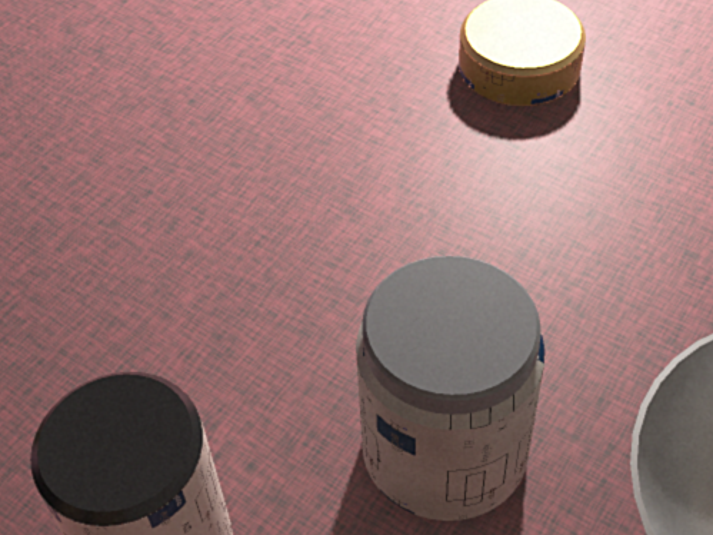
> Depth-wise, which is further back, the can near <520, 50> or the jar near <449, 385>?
can
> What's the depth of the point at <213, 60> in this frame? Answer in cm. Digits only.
78
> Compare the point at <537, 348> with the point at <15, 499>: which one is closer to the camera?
point at <537, 348>
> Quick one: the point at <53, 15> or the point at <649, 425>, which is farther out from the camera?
point at <53, 15>
